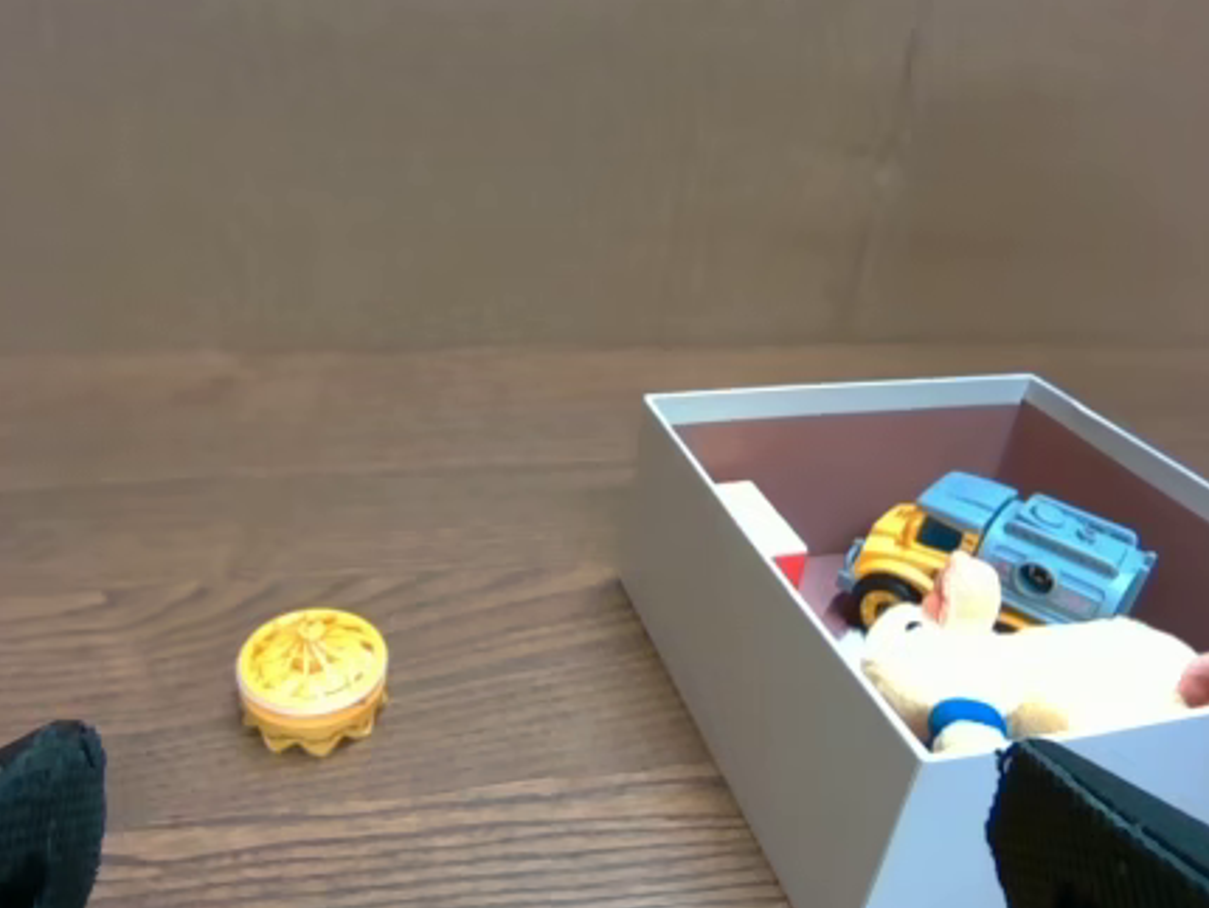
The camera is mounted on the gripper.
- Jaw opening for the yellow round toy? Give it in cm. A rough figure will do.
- Approximately 5 centimeters
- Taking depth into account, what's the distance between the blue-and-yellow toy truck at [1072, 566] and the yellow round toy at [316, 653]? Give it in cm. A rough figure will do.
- Approximately 27 centimeters
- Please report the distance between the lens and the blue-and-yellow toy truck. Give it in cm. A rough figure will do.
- Approximately 33 centimeters
